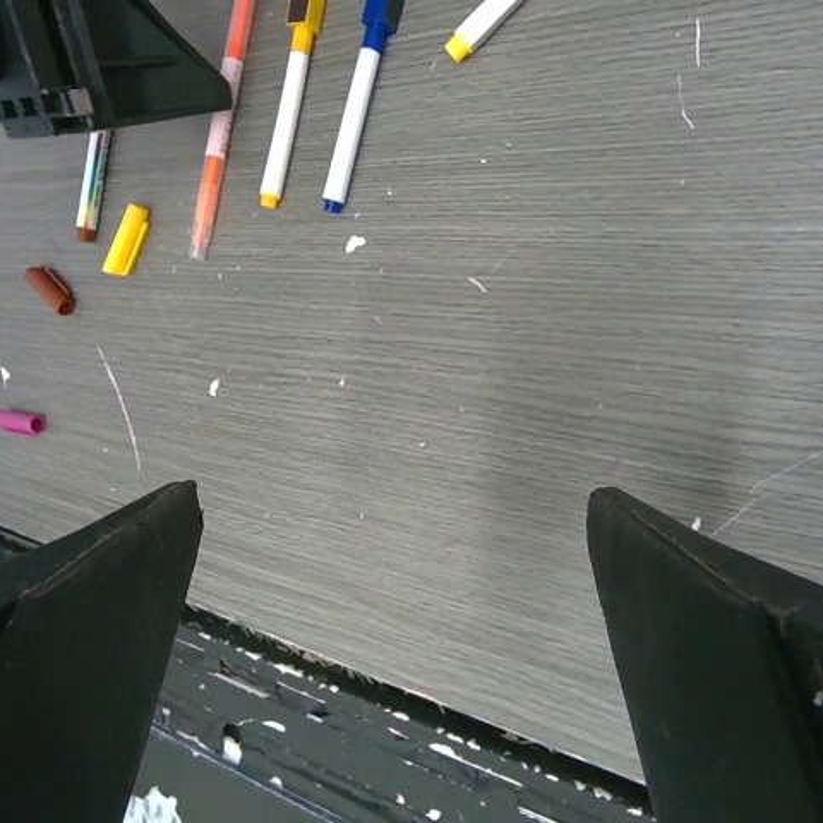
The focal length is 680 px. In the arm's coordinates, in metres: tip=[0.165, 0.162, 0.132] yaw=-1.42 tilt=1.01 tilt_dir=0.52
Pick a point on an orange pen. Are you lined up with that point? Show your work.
Orange pen: pixel (210, 215)
Going straight down, the gripper lands at: (558, 474)
Offset right in the image ~ -0.180 m
Offset up in the image ~ 0.129 m
Image right, in the arm's axes = (cos(yaw), sin(yaw)) = (cos(-1.42), sin(-1.42)) = (0.150, -0.989)
Image up, in the arm's axes = (-sin(yaw), cos(yaw)) = (0.989, 0.150)
Move = offset right * image right + offset up * image up = -0.180 * (0.150, -0.989) + 0.129 * (0.989, 0.150) = (0.101, 0.197) m
Target = tip + move = (0.165, 0.162) + (0.101, 0.197) = (0.266, 0.359) m
Length of the move = sqrt(0.101**2 + 0.197**2) = 0.221 m
Lined up (within 0.02 m)? 0.221 >= 0.02, so no
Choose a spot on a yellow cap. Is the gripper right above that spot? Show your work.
Yellow cap: pixel (132, 230)
Going straight down, the gripper lands at: (558, 474)
Offset right in the image ~ -0.231 m
Offset up in the image ~ 0.128 m
Image right, in the arm's axes = (cos(yaw), sin(yaw)) = (cos(-1.42), sin(-1.42)) = (0.150, -0.989)
Image up, in the arm's axes = (-sin(yaw), cos(yaw)) = (0.989, 0.150)
Move = offset right * image right + offset up * image up = -0.231 * (0.150, -0.989) + 0.128 * (0.989, 0.150) = (0.092, 0.248) m
Target = tip + move = (0.165, 0.162) + (0.092, 0.248) = (0.257, 0.410) m
Length of the move = sqrt(0.092**2 + 0.248**2) = 0.265 m
Lined up (within 0.02 m)? 0.265 >= 0.02, so no
